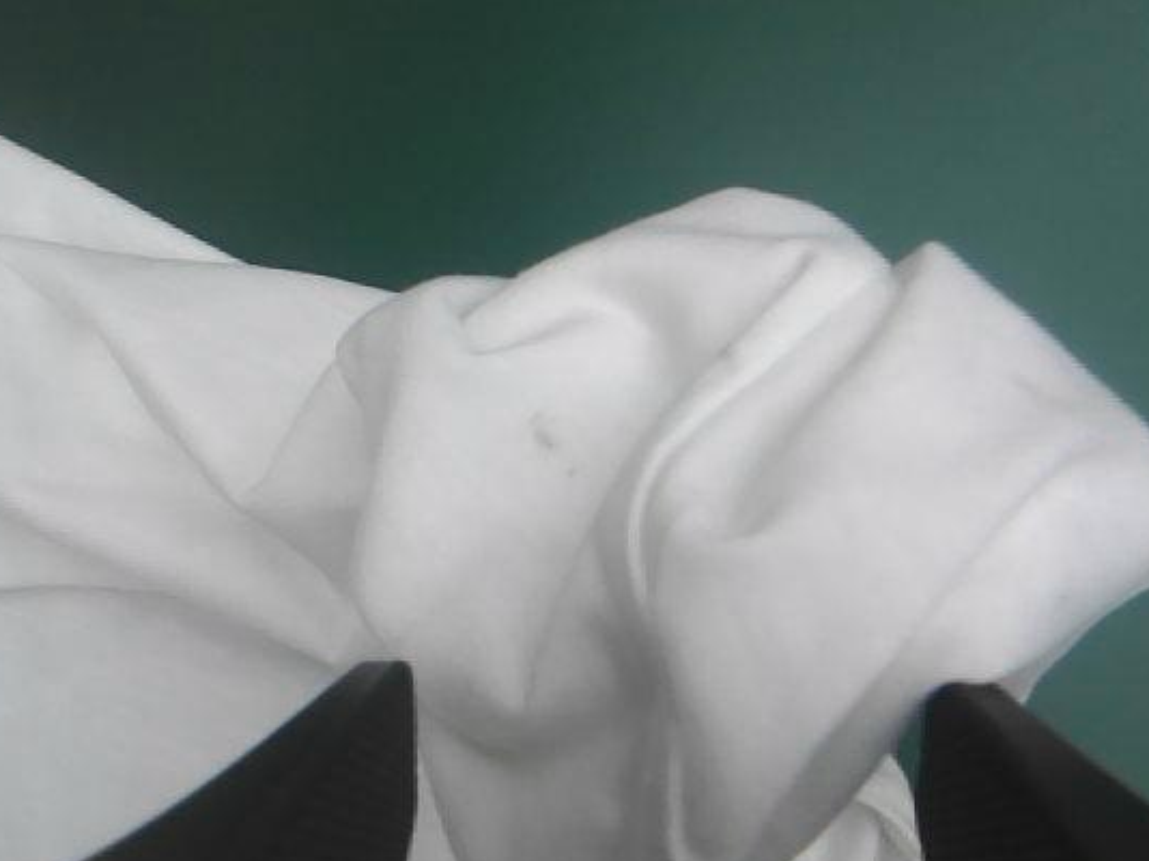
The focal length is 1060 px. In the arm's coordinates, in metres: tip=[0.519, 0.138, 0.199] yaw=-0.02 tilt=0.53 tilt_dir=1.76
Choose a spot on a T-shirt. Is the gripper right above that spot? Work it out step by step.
T-shirt: pixel (721, 491)
Where the gripper would land: (667, 742)
Gap right in the picture ≈ 0.006 m
Gap up in the picture ≈ 0.028 m
Picture right, in the arm's axes = (cos(yaw), sin(yaw)) = (cos(-0.02), sin(-0.02)) = (1.000, -0.020)
Picture up, in the arm's axes = (-sin(yaw), cos(yaw)) = (0.020, 1.000)
Move = gap right × picture right + gap up × picture up = 0.006 × (1.000, -0.020) + 0.028 × (0.020, 1.000) = (0.007, 0.028) m
Target = tip + move = (0.519, 0.138) + (0.007, 0.028) = (0.526, 0.166) m
Distance to move = √(0.007² + 0.028²) = 0.029 m
Lined up (within 0.02 m)? 0.029 ≥ 0.02, so no
